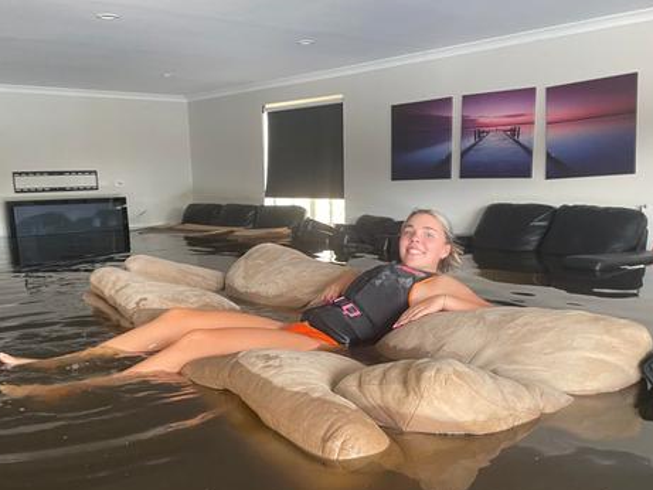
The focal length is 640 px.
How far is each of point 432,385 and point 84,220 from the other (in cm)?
1028

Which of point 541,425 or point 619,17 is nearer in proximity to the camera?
point 541,425

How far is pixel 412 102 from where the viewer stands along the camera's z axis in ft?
27.8

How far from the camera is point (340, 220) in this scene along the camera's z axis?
32.5ft

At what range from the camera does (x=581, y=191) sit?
6.99 metres

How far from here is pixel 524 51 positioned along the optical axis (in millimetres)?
7291

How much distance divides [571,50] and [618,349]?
16.8 feet

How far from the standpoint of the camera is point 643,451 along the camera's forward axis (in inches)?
82.2

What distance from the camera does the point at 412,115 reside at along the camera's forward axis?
8.48m

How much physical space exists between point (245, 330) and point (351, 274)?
115cm

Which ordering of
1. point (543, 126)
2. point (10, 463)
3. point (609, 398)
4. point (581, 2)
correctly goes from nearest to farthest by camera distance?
point (10, 463) → point (609, 398) → point (581, 2) → point (543, 126)

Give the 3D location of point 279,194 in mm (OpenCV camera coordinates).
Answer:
(-797, -857, 10892)

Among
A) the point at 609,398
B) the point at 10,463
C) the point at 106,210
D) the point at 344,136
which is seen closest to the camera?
the point at 10,463

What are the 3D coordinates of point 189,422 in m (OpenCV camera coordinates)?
(-0.51, 0.66, 2.35)

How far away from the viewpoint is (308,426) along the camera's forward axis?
2095mm

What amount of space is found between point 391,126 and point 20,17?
15.6 feet

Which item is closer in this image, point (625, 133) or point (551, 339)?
point (551, 339)

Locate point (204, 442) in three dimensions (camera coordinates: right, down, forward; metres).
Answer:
(-0.42, 0.68, 2.19)

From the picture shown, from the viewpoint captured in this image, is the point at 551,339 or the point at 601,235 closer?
the point at 551,339

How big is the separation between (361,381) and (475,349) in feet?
2.38

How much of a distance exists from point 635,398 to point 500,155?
5409 millimetres

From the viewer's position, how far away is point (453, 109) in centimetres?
804

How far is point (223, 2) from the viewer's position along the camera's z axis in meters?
5.46
